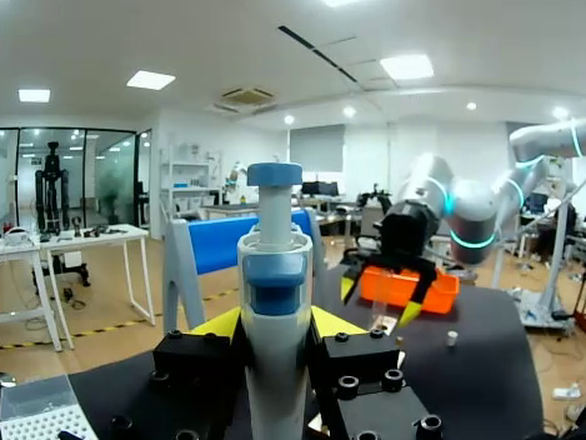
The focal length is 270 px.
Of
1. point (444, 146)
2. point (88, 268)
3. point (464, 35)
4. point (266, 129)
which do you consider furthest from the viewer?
point (266, 129)

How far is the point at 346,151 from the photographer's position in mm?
5784

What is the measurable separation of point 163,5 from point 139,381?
257.4 centimetres

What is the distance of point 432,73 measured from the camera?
9.113 feet

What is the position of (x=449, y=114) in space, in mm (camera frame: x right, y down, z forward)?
(3020, -1960, 4143)

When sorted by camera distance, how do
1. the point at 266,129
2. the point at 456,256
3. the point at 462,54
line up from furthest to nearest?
the point at 266,129, the point at 462,54, the point at 456,256

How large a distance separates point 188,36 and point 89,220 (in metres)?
4.452

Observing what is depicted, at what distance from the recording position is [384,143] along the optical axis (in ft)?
17.328

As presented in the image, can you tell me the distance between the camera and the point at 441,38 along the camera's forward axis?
1920 millimetres

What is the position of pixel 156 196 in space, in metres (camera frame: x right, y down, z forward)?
(-2.626, -0.434, 4.647)

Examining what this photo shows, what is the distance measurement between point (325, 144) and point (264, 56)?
3.467 m

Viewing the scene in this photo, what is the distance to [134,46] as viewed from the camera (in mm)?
2092

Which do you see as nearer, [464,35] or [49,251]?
[49,251]

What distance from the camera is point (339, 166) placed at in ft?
19.426

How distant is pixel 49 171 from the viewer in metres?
1.876

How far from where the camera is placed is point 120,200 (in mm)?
5068

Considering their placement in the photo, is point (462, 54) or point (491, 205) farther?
point (462, 54)

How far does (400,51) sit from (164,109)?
4231 mm

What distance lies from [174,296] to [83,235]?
158.3 centimetres

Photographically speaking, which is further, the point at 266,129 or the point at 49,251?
the point at 266,129

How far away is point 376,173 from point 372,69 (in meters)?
2.742

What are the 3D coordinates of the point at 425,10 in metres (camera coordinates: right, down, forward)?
(1.204, -1.788, 1.550)

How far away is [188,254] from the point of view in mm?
303
